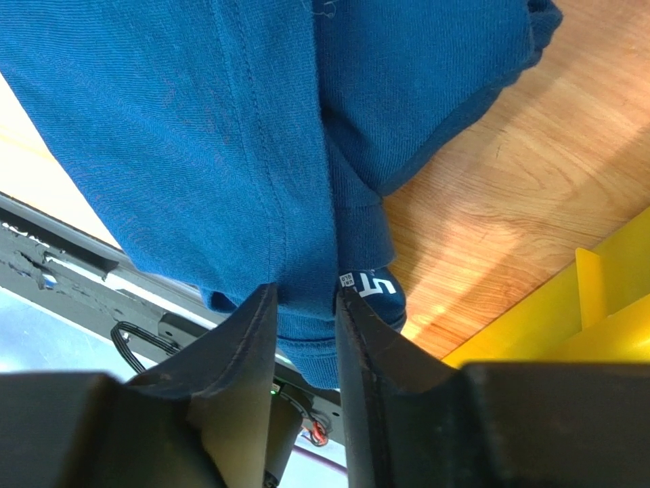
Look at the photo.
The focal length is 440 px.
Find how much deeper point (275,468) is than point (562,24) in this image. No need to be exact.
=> Point (275,468) is farther by 171 millimetres.
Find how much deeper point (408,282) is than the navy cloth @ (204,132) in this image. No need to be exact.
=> Point (408,282) is farther by 90 millimetres.
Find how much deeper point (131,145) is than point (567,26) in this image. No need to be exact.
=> Point (131,145) is farther by 22 millimetres.
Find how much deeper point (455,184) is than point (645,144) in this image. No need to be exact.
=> Point (455,184) is farther by 32 millimetres.
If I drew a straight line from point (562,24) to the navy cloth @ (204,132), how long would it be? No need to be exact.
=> It comes to 105 millimetres.
